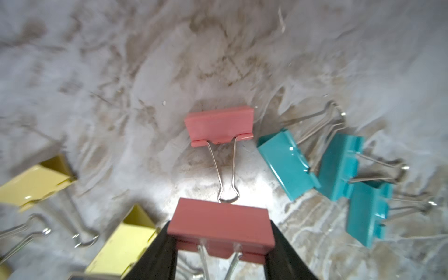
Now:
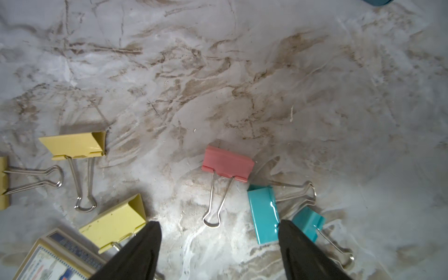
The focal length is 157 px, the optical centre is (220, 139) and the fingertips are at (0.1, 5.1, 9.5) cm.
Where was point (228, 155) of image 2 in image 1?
[218, 115]
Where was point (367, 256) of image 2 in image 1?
[423, 157]
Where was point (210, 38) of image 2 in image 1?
out of view
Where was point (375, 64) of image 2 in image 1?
out of view
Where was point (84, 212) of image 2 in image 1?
[90, 246]
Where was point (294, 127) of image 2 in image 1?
[291, 37]
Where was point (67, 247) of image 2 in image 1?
out of view
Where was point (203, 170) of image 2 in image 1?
[195, 146]
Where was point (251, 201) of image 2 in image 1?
[266, 155]
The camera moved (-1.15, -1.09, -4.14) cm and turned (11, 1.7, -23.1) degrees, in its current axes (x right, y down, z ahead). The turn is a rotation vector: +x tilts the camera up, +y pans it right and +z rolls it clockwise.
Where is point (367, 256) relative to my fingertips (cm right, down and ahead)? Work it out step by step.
Same point in image 1: (423, 157)
Lens distortion: small
Corrected for the turn = (423, 157) rotated by (-11, -1.7, 23.1) degrees = (399, 270)
Parallax in x = 399 - 367 = 32 px
Pixels from centre = 399 - 220 = 179 px
Depth = (focal length * move right - pixels from centre * move ahead) / parallax = (157 * (-1.15) - 179 * (-4.14)) / 32 = (-180.55 - (-741.06)) / 32 = 560.51 / 32 = 17.5 cm
Right of the camera ~ 16.4 cm
Down from the camera ~ 12.2 cm
From the fingertips = (right, down, depth) - fingertips = (16.4, 12.2, 17.5) - (0.1, 5.1, 9.5) = (16.3, 7.1, 8.0) cm
If I closed now, would that point be between the fingertips? no
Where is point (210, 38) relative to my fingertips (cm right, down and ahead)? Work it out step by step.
Same point in image 1: out of view, so can't triangulate
Estimated depth ~ 17.6 cm
Right of the camera ~ -1.1 cm
Down from the camera ~ -10.5 cm
From the fingertips = (right, down, depth) - fingertips = (-1.1, -10.5, 17.6) - (0.1, 5.1, 9.5) = (-1.2, -15.6, 8.1) cm
If I closed now, would that point be between the fingertips? no
